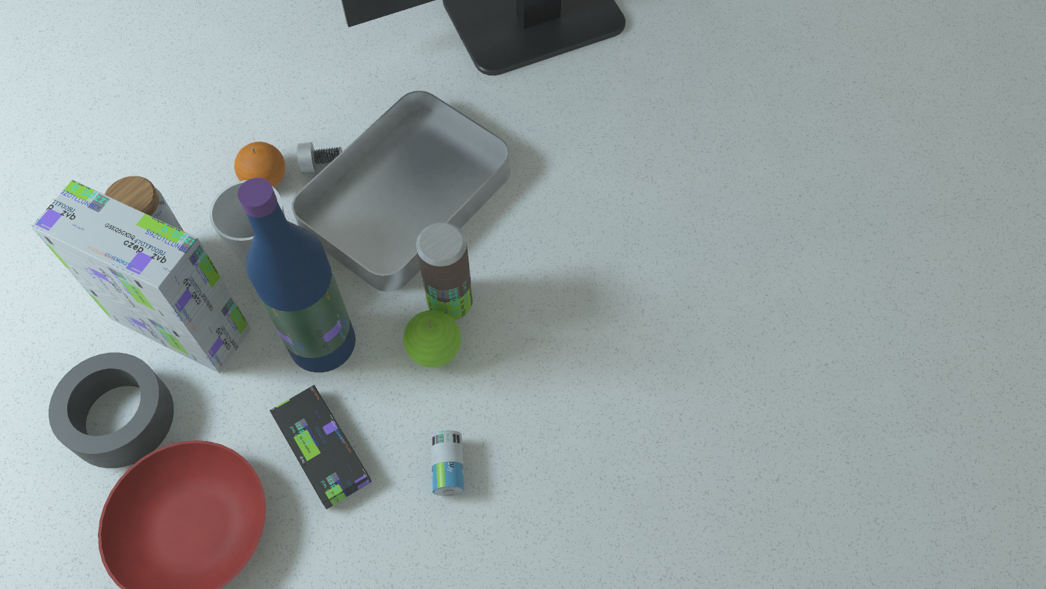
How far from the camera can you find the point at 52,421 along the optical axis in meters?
0.987

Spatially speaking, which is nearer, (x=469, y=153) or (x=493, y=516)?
(x=493, y=516)

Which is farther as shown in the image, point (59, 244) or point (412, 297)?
point (412, 297)

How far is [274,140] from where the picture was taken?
3.993ft

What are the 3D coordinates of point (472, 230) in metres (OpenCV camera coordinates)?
(-0.061, -0.077, 1.151)

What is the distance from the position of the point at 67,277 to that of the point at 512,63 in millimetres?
615

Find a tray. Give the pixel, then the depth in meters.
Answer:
(401,187), 1.178 meters

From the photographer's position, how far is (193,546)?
3.180 ft

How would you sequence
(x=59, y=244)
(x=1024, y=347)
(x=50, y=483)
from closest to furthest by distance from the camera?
(x=59, y=244) < (x=50, y=483) < (x=1024, y=347)

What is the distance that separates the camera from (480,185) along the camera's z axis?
1.178 meters

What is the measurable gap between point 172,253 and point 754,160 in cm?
70.3

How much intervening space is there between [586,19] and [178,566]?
0.855m

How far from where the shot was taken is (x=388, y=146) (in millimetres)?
1208

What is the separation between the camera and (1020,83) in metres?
1.255

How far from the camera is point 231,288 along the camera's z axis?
111.5 cm

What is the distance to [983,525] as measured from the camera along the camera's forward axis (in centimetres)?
97.9

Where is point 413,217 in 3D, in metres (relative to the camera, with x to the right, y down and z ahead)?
(-0.133, -0.093, 1.157)

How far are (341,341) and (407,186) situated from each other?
9.57 inches

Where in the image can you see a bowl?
(182, 519)
